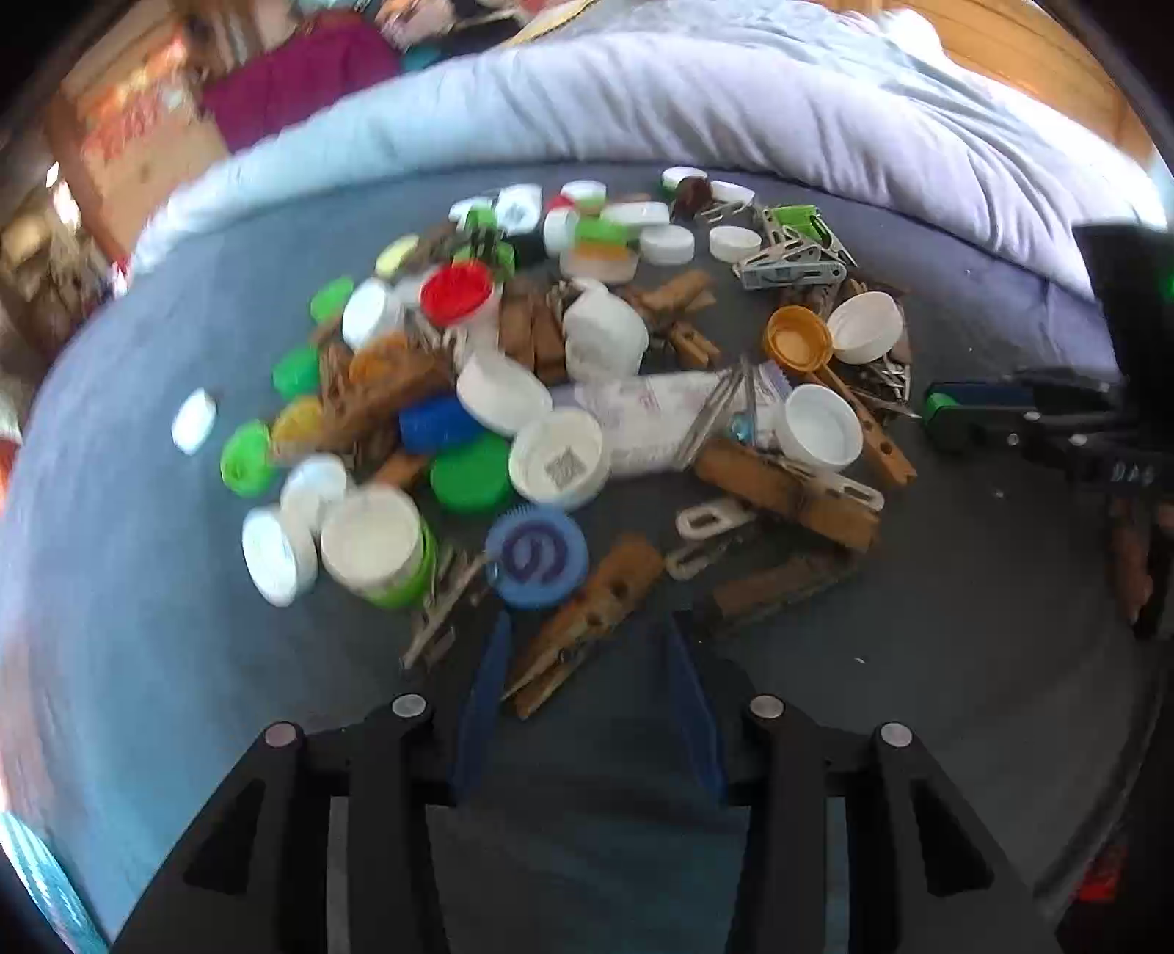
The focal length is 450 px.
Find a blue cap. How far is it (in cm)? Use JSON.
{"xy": [536, 548], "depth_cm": 12.8}
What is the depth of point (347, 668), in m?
0.122
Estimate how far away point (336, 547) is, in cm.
12.0
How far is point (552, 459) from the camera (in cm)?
14.1
